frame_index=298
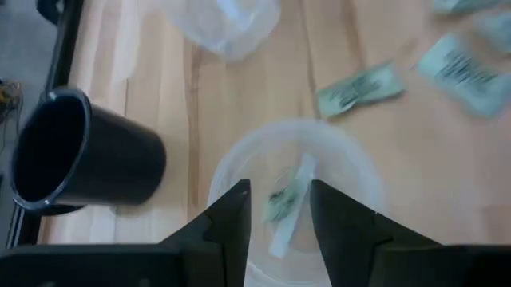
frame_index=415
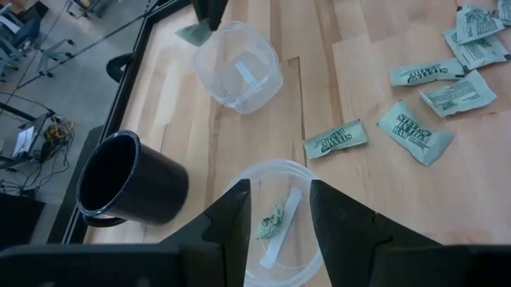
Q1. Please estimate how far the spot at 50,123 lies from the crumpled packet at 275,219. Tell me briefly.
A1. About 356.7 cm apart.

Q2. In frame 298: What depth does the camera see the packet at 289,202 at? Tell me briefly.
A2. Approximately 20.0 cm.

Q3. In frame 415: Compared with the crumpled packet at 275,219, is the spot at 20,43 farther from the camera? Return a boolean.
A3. True

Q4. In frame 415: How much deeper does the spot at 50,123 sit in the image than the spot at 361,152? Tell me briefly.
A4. Roughly 265.0 cm.

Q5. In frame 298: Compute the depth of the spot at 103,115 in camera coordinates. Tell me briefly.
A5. Approximately 21.1 cm.

